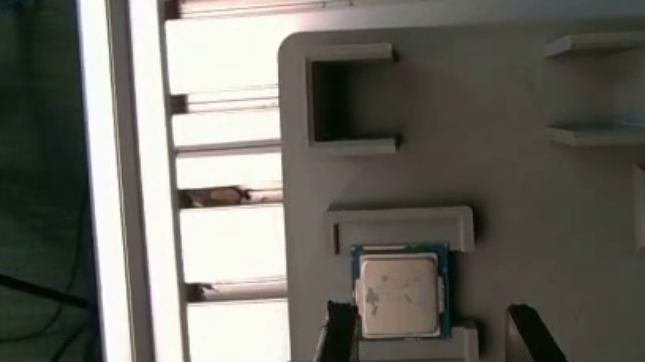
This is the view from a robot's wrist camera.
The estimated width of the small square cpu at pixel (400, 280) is 36 mm.
